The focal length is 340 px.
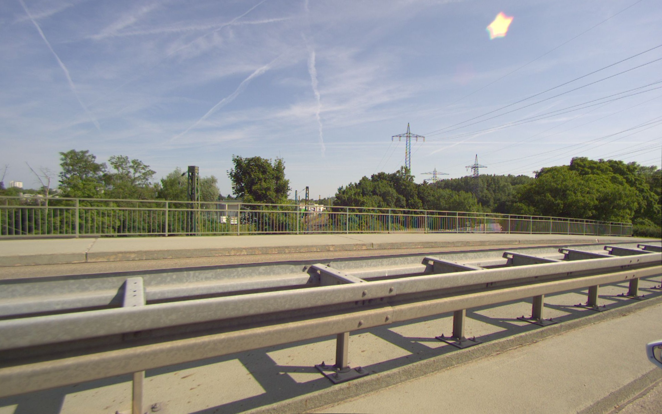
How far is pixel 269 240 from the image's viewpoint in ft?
37.0

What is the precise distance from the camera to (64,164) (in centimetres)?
4755

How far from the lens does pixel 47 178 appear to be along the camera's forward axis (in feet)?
143

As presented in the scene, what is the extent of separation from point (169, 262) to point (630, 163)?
58444 mm

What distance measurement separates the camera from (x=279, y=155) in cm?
1975

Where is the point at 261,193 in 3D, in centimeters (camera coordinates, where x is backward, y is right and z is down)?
(-1762, -375, -81)

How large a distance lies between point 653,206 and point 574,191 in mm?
26883

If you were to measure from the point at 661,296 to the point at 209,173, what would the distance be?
77.3 metres

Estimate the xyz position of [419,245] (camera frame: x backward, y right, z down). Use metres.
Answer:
(-13.45, 3.39, 1.39)

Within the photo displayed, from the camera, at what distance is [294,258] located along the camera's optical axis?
30.3 ft

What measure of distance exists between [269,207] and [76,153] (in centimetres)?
4645

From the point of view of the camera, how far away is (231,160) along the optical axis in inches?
737

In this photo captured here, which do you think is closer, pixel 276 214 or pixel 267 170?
pixel 276 214

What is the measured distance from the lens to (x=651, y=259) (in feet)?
15.9

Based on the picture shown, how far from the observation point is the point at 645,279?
652 centimetres

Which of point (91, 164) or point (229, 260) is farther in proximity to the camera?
point (91, 164)

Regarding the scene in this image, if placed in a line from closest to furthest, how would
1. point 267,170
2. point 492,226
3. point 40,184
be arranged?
point 267,170
point 492,226
point 40,184

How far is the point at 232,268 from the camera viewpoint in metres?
7.36

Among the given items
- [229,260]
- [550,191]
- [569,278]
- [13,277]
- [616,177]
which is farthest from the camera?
[616,177]

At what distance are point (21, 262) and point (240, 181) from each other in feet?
38.4

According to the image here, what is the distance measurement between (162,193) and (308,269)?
5444cm

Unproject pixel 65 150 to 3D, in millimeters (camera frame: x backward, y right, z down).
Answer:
(-47043, -37120, -7790)

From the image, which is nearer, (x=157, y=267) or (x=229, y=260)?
(x=157, y=267)
